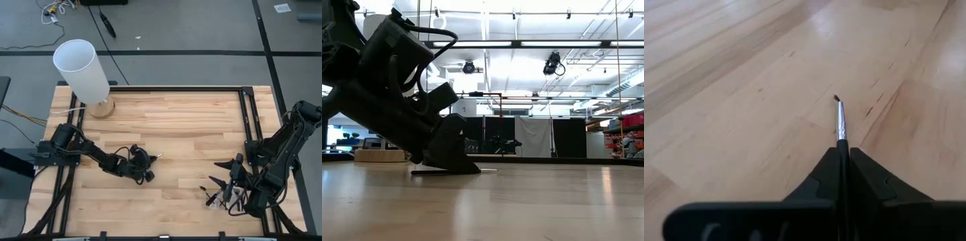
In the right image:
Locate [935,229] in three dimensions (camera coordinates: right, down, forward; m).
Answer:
(0.022, 0.018, 0.034)

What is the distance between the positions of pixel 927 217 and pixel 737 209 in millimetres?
32

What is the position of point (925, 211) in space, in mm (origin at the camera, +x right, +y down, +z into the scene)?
(21, 16, 36)

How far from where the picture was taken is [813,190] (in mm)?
66

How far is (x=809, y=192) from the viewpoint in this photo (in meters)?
0.064

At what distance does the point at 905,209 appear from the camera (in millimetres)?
44

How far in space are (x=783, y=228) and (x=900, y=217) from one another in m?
0.028

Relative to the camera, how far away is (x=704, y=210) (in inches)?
1.42

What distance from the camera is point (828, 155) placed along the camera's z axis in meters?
0.096

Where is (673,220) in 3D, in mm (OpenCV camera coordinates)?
(-21, 16, 37)

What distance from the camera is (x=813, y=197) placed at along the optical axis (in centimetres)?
6.1

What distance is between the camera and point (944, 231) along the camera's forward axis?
3.3cm

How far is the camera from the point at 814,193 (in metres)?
0.064

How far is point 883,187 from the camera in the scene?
2.57 inches
